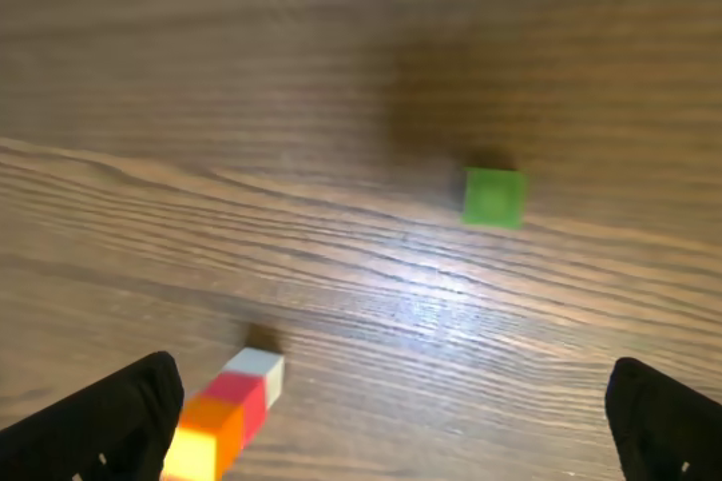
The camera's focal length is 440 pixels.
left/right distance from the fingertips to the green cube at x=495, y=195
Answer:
right: 1.8 in
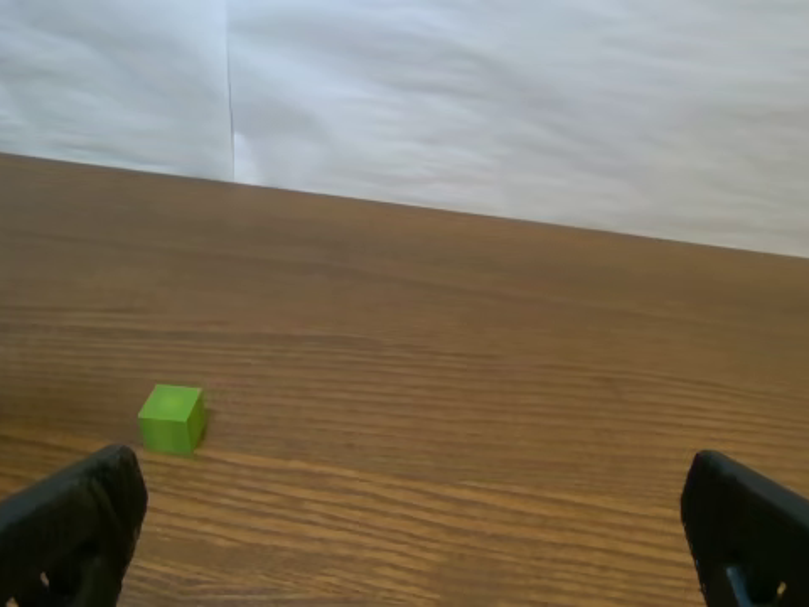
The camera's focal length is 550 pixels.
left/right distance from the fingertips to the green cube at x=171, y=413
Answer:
left: 5.3 in
